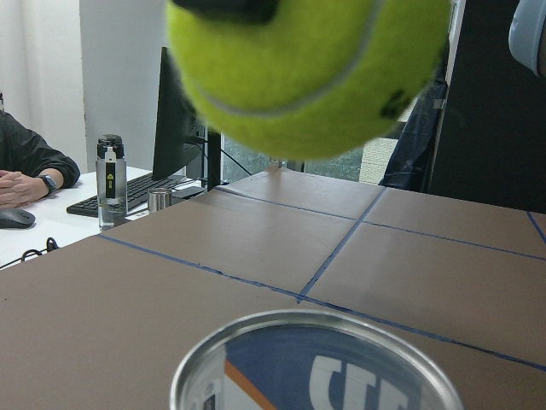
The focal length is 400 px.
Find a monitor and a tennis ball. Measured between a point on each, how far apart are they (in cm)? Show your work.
Monitor: at (181, 137), depth ≈ 111.3 cm
Tennis ball: at (310, 83), depth ≈ 10.0 cm
Offset across the image ≈ 31.4 cm
Depth offset = 111.3 - 10.0 = 101.3 cm
Total distance = √(offset across the image² + depth offset²) = √(31.4² + 101.3²) = 106.1 cm
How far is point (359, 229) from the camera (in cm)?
87.2
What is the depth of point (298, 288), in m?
0.59
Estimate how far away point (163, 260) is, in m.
0.65
